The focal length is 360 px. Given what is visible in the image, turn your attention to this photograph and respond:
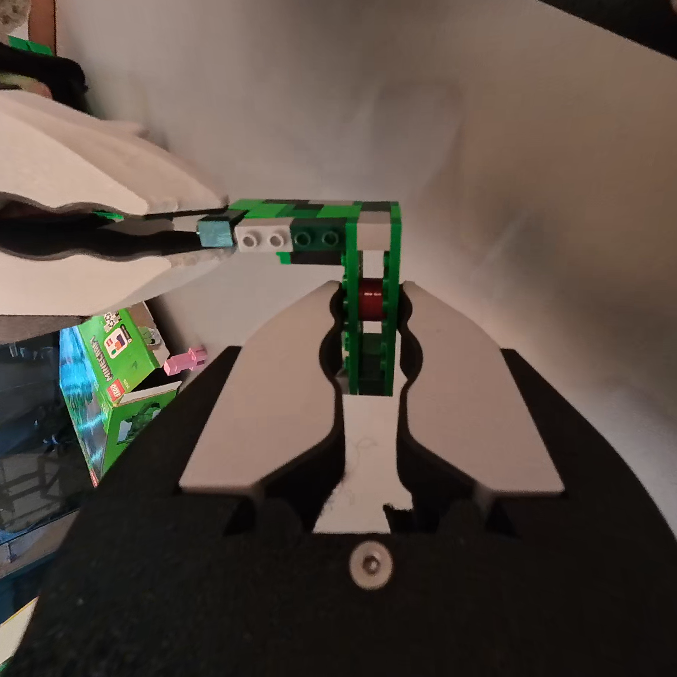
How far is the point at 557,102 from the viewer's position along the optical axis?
0.14m

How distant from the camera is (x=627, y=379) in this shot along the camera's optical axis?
0.471ft

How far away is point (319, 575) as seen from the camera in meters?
0.05

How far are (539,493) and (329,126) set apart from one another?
9.31 inches

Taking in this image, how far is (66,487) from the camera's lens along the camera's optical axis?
143.37 inches

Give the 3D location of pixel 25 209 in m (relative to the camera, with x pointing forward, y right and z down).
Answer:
(0.129, -0.104, -0.044)

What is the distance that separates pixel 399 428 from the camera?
0.249ft

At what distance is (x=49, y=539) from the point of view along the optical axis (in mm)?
3362

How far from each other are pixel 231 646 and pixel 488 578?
1.28 inches

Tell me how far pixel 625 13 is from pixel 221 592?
33.9 cm

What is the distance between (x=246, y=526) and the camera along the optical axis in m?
0.07

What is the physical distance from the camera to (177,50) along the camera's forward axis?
0.34 m

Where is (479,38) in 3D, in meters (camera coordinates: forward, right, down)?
(0.152, 0.066, -0.139)

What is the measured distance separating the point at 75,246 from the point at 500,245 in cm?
16.7

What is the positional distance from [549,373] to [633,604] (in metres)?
0.13

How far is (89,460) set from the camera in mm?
585

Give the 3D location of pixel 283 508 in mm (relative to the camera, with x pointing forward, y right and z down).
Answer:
(62, -8, 27)
